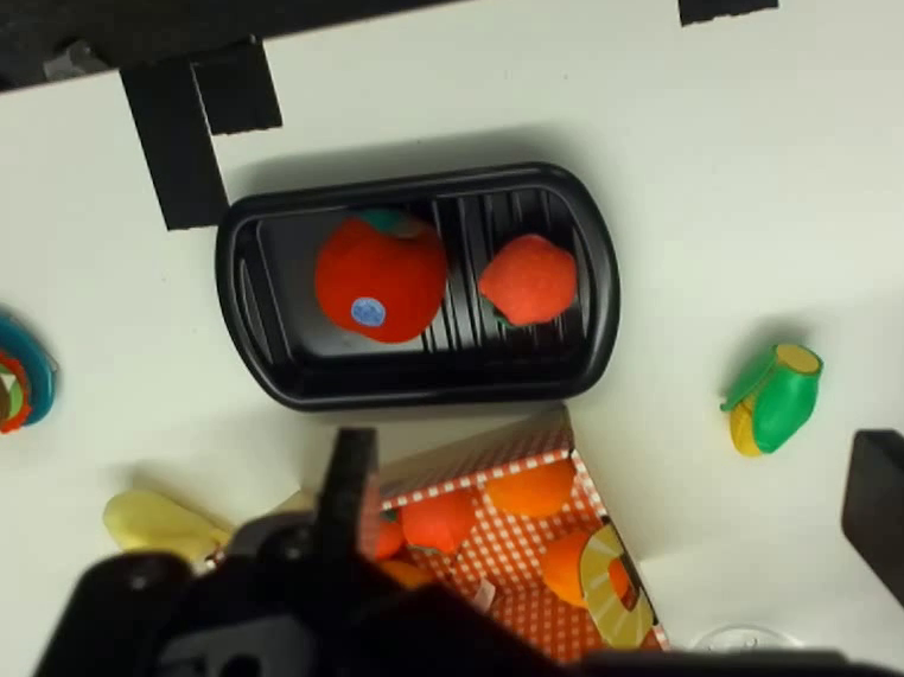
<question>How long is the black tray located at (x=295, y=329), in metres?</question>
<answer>About 0.263 m, I think.</answer>
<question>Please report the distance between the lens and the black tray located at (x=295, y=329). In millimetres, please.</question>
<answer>Roughly 609 mm from the viewpoint.</answer>
